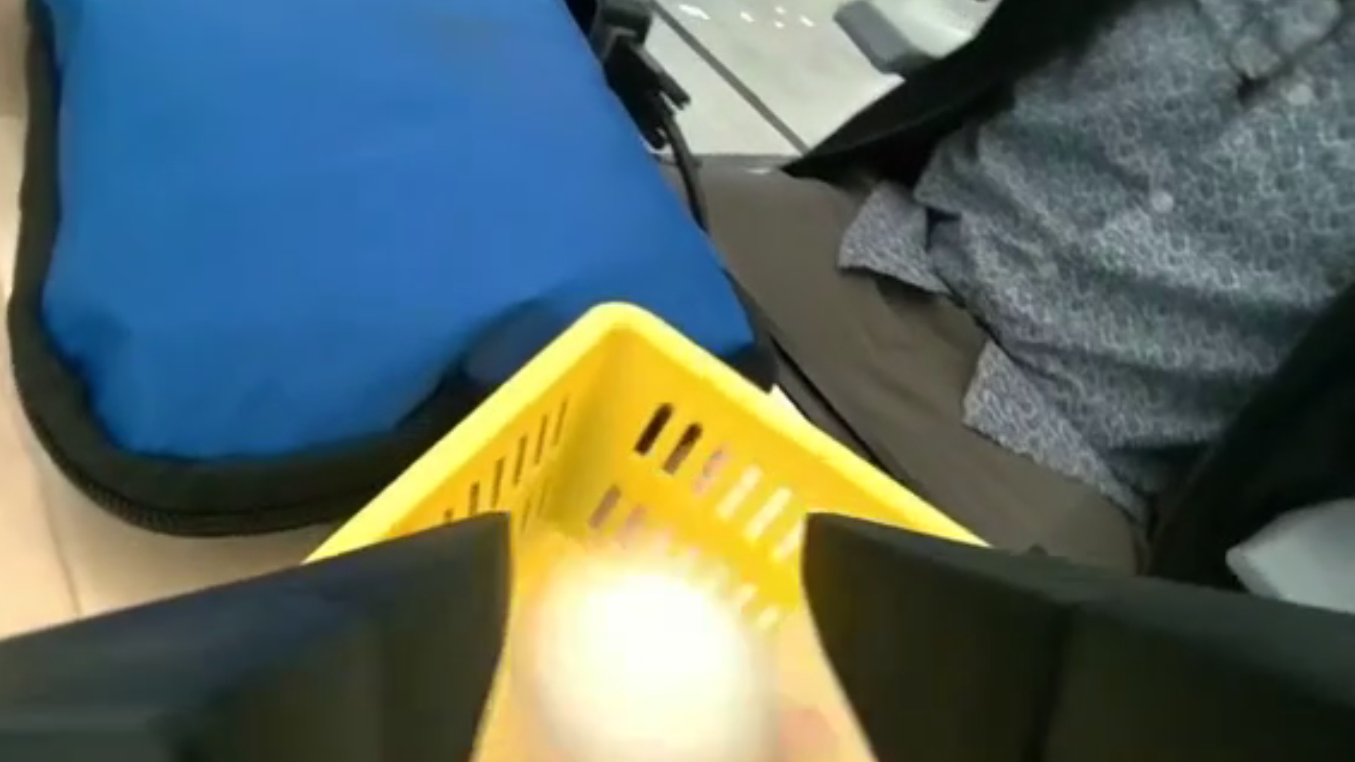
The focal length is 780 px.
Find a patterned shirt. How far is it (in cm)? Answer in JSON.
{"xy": [1123, 219], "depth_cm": 56.7}
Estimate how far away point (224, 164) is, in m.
0.160
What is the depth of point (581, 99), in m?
0.227
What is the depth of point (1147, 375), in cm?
57.8
